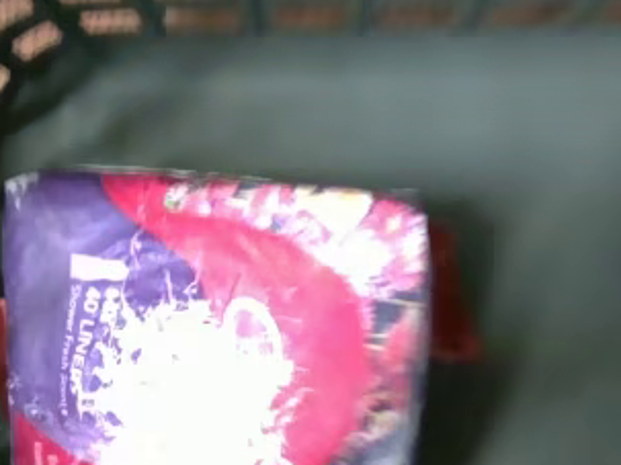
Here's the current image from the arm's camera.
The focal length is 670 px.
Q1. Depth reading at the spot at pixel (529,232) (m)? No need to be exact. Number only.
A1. 0.25

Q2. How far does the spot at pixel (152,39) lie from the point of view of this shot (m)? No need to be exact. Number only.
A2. 0.25

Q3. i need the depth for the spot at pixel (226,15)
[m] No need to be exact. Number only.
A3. 0.23

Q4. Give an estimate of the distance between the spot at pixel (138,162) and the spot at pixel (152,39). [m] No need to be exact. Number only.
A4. 0.05

